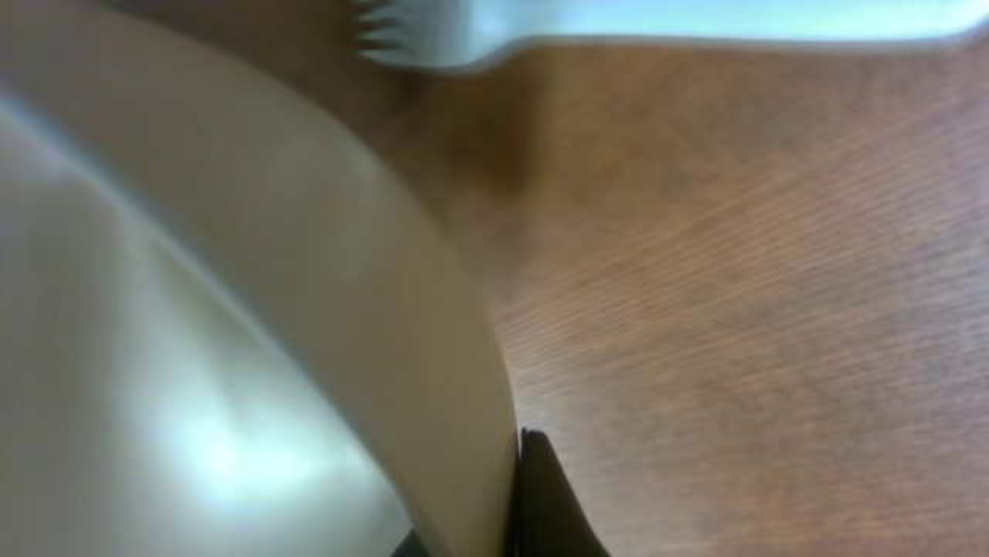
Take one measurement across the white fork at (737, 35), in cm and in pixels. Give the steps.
Actual size: about 15.5 cm
Opposite edges: (363, 35), (958, 35)
Size in pixels = 958 - 363 = 595 px
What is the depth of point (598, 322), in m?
0.167
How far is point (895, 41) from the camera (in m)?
0.108
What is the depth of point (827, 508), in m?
0.155
